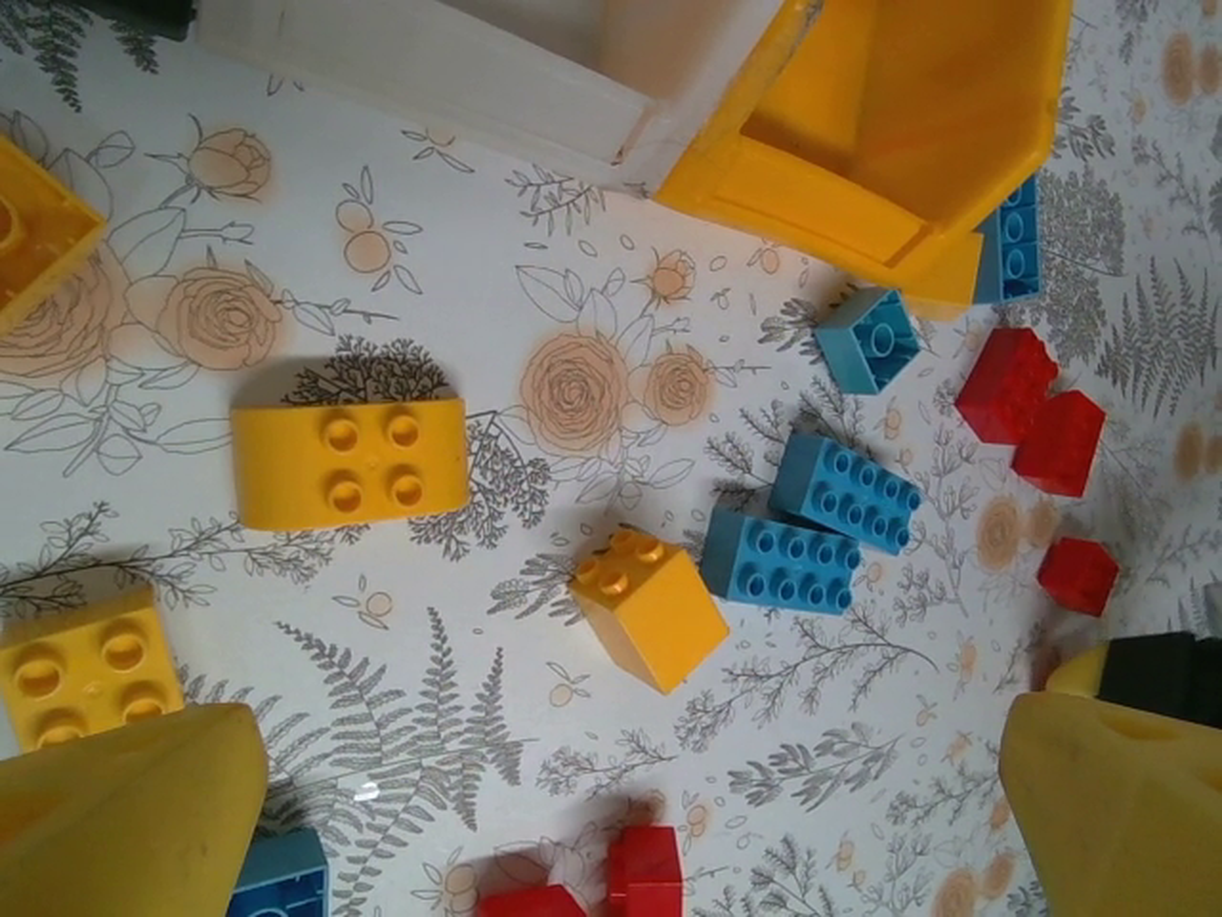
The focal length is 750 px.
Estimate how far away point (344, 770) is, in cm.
22.1
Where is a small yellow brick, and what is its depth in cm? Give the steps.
Location: (650, 604)
Opposite edges: (602, 551), (699, 661)
Size in pixels = √((699 − 602)² + (661 − 551)²) = 147 px
True size ≈ 4.9 cm
Depth = focal length × true size ÷ size in pixels = 750 × 4.9 ÷ 147 = 25.0 cm
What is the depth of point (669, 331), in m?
0.27
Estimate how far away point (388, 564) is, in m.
0.22
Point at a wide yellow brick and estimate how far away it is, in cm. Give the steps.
Location: (354, 465)
Opposite edges: (236, 470), (466, 455)
Size in pixels = √((466 − 236)² + (470 − 455)²) = 230 px
True size ≈ 6.0 cm
Depth = focal length × true size ÷ size in pixels = 750 × 6.0 ÷ 230 = 19.6 cm
